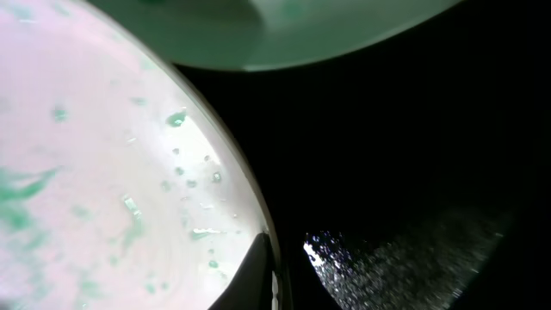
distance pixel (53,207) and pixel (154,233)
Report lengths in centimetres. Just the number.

5.4

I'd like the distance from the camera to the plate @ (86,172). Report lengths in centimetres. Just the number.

12.1

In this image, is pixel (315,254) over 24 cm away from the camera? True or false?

false

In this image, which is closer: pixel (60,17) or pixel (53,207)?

pixel (60,17)

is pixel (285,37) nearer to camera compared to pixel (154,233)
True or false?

true

